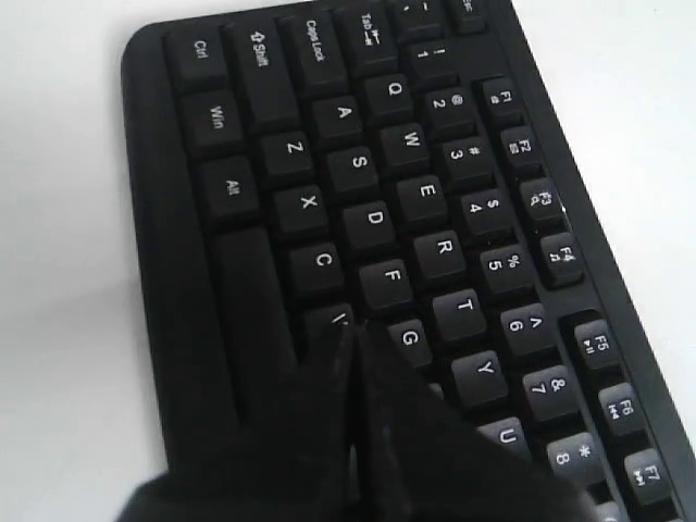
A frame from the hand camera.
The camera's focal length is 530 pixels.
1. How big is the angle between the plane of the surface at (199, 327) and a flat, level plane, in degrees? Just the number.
9
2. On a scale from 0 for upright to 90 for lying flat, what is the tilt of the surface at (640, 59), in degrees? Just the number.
90
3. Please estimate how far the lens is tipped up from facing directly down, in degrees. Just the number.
17
